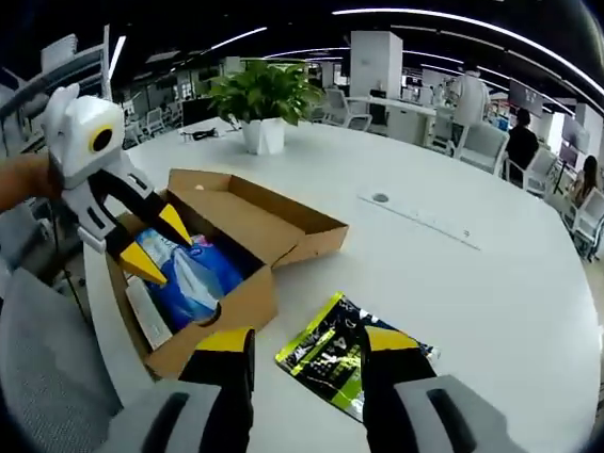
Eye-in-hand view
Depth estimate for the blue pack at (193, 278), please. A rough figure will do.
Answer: 22 cm
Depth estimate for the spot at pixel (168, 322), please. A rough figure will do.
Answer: 20 cm
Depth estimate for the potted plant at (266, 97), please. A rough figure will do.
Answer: 60 cm
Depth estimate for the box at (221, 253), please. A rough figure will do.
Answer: 25 cm
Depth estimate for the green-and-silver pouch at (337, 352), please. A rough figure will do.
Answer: 22 cm
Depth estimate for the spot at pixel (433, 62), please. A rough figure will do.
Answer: 428 cm
